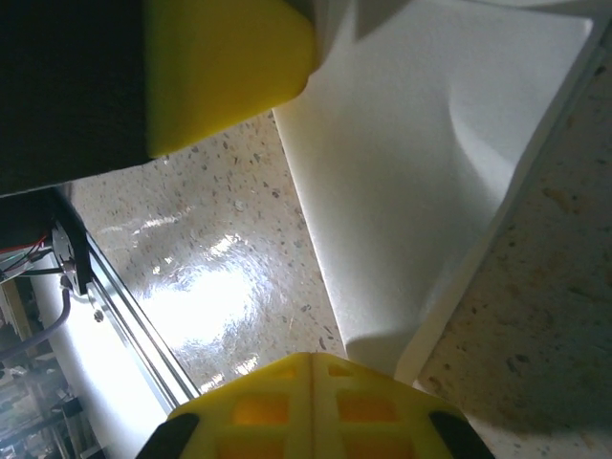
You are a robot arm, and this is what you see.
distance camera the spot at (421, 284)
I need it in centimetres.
8.1 centimetres.
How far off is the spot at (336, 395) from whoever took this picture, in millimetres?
70 millimetres.
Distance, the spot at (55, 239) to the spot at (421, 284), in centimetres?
37.1 centimetres.
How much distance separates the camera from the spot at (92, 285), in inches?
12.8 inches.
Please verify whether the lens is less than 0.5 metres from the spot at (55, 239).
Yep.
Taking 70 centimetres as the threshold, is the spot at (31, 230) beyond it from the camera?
Nope.
